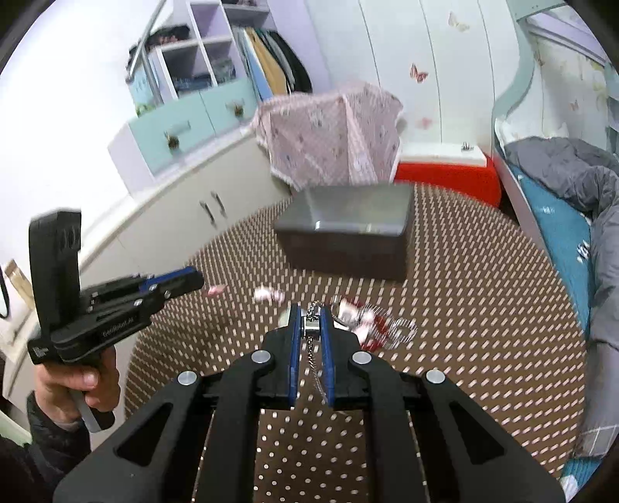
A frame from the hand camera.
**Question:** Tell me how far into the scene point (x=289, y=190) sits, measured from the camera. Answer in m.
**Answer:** approx. 1.332m

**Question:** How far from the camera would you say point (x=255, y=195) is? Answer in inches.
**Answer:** approx. 43.6in

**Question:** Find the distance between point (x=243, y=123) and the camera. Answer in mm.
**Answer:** approx. 1065mm

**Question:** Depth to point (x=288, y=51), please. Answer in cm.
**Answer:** approx. 111.8cm

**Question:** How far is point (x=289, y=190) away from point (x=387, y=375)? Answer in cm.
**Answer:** approx. 133.4cm

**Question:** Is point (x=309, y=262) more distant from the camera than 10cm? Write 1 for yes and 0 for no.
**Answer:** 1

